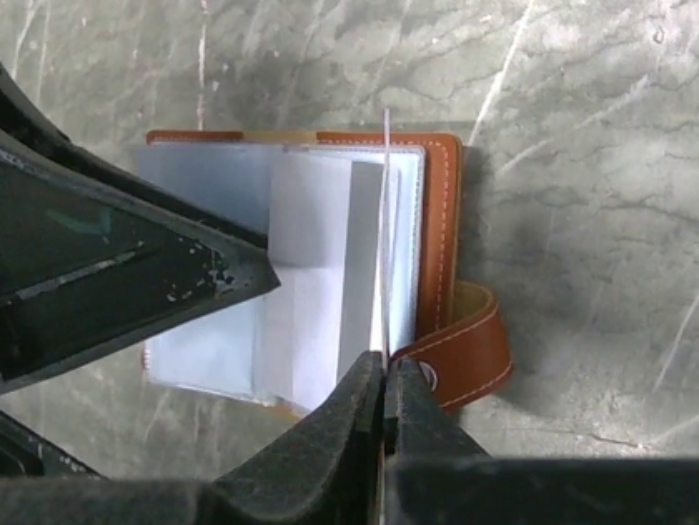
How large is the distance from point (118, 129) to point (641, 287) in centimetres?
24.6

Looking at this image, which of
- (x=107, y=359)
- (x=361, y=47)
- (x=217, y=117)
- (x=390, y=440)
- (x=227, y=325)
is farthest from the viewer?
(x=107, y=359)

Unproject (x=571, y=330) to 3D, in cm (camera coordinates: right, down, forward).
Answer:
(6.0, 1.8, 17.1)

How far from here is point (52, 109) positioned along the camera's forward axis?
354mm

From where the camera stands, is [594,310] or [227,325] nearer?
[594,310]

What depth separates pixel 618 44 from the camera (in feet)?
0.521

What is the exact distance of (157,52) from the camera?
289mm

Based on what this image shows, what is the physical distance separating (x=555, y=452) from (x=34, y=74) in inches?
12.91

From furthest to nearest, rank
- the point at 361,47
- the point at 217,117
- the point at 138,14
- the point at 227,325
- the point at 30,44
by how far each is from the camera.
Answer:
the point at 30,44, the point at 138,14, the point at 217,117, the point at 227,325, the point at 361,47

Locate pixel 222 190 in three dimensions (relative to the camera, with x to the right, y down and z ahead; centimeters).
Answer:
(-4.5, -2.6, 24.3)

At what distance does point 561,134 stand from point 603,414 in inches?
2.95

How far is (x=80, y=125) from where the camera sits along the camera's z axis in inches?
13.23

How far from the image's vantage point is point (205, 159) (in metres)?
0.248

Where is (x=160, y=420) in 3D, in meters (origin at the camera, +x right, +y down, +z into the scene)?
(-0.086, 0.073, 0.308)

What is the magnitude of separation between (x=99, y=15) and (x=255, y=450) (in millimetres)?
211

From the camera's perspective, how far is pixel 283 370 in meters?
0.228

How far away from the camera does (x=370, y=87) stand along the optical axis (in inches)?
8.37

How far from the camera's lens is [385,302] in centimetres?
19.4

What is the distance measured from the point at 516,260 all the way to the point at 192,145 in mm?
135

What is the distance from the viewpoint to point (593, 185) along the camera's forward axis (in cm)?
16.5

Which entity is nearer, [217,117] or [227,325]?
[227,325]

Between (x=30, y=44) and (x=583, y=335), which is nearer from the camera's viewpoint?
(x=583, y=335)

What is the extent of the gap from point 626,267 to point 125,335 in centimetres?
14.0
